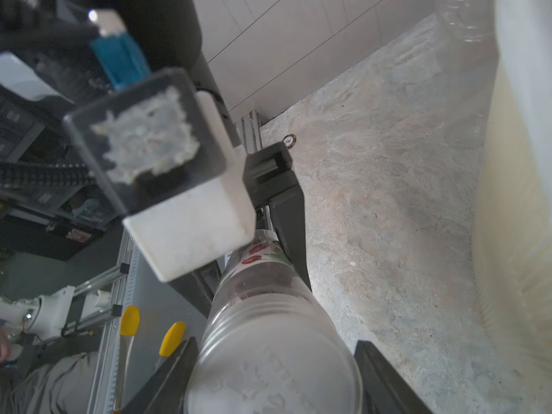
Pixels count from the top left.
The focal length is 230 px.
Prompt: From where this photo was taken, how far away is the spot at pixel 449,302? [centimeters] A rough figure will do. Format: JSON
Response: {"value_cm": 29}

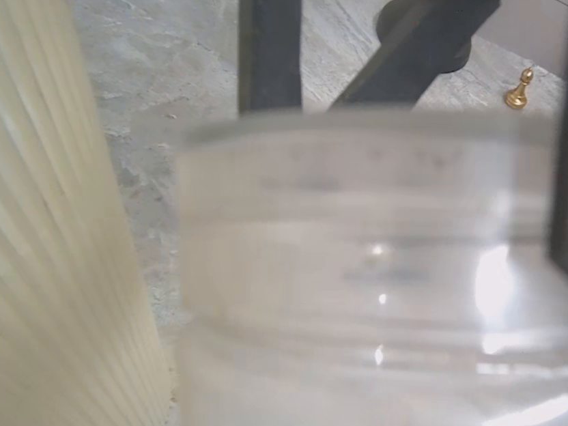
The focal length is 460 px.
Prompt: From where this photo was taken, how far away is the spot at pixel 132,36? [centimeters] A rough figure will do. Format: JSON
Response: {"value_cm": 51}

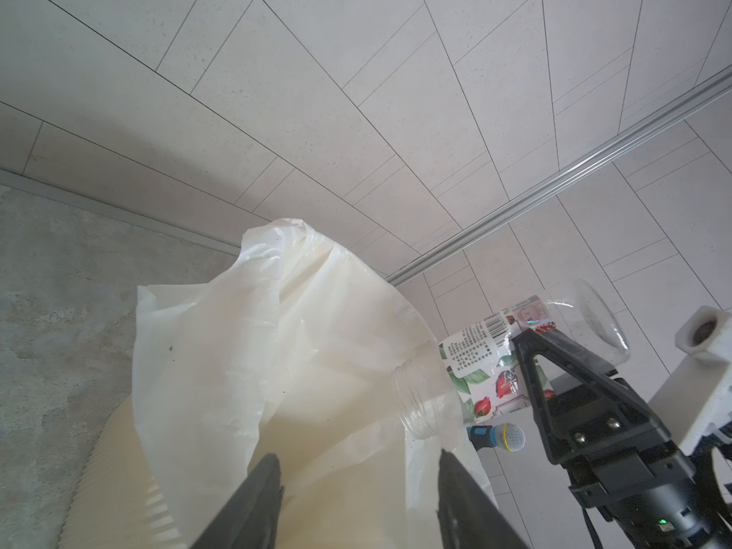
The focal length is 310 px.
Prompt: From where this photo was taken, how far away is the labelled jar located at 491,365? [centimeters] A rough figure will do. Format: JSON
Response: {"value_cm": 26}

